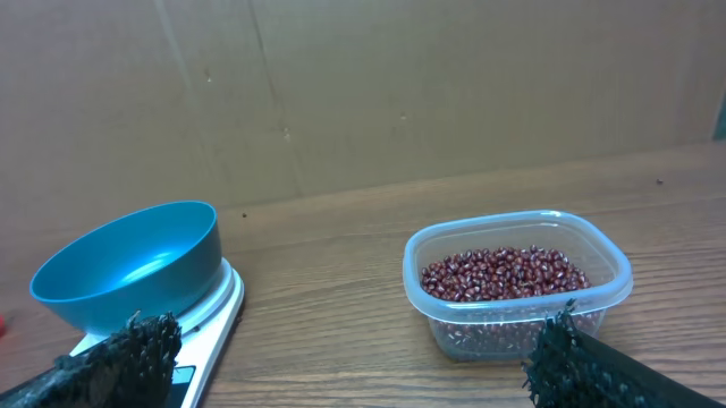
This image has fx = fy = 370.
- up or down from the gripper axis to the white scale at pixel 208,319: down
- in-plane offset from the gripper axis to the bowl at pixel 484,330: right: 8.6 cm, down: 11.5 cm
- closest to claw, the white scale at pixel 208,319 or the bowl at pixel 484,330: the bowl
